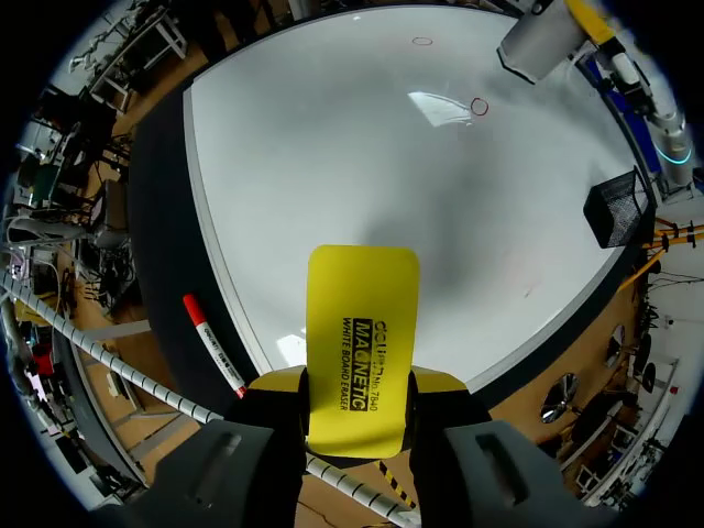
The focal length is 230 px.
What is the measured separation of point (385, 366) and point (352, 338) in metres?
0.018

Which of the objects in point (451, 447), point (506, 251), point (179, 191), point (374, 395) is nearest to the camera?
point (451, 447)

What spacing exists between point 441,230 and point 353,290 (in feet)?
0.458

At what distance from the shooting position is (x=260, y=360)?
0.665 ft

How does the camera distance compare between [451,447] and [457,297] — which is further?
[457,297]

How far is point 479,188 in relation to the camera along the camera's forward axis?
0.200m

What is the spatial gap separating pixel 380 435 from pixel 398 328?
0.052m

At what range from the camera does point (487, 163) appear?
20.0 centimetres

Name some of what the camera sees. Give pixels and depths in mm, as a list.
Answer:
- yellow eraser (361, 342): 90 mm

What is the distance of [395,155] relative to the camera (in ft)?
0.669

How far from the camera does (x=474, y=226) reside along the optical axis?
199 mm

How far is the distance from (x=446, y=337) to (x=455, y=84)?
0.985 ft

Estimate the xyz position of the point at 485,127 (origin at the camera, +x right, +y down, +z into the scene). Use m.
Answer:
(0.148, -0.164, 0.201)

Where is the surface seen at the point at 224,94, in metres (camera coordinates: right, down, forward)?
(-0.189, -0.249, 0.217)

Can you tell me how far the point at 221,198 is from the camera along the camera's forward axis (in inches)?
8.26

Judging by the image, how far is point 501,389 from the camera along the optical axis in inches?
7.76

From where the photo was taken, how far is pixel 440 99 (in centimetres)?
20.4

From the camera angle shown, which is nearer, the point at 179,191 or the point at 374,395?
the point at 374,395
